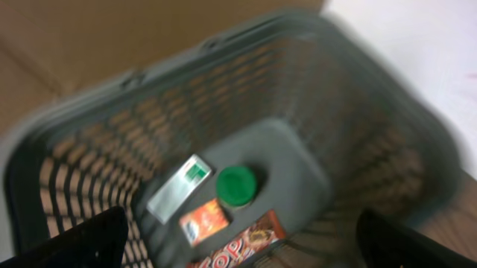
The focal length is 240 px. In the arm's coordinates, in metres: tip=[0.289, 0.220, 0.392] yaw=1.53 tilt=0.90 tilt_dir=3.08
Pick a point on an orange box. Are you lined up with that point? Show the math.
Orange box: at (204, 222)
Where the gripper would land if lowered straight down: (233, 241)
Gap right in the picture ≈ -0.052 m
Gap up in the picture ≈ 0.032 m
Picture right, in the arm's axes = (cos(yaw), sin(yaw)) = (cos(1.53), sin(1.53)) = (0.041, 0.999)
Picture up, in the arm's axes = (-sin(yaw), cos(yaw)) = (-0.999, 0.041)
Move = gap right · picture right + gap up · picture up = -0.052 · (0.041, 0.999) + 0.032 · (-0.999, 0.041) = (-0.034, -0.051) m
Goal = tip + move = (0.289, 0.220) + (-0.034, -0.051) = (0.255, 0.169) m
Length of the move = √((-0.034)² + (-0.051)²) = 0.061 m
Lined up (within 0.02 m)? 0.061 ≥ 0.02, so no
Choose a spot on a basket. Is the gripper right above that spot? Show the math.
Basket: at (273, 100)
Where the gripper would land if lowered straight down: (233, 241)
Gap right in the picture ≈ 0.074 m
Gap up in the picture ≈ 0.256 m
Picture right, in the arm's axes = (cos(yaw), sin(yaw)) = (cos(1.53), sin(1.53)) = (0.041, 0.999)
Picture up, in the arm's axes = (-sin(yaw), cos(yaw)) = (-0.999, 0.041)
Move = gap right · picture right + gap up · picture up = 0.074 · (0.041, 0.999) + 0.256 · (-0.999, 0.041) = (-0.253, 0.084) m
Goal = tip + move = (0.289, 0.220) + (-0.253, 0.084) = (0.036, 0.304) m
Length of the move = √((-0.253)² + 0.084²) = 0.267 m
Lined up (within 0.02 m)? 0.267 ≥ 0.02, so no
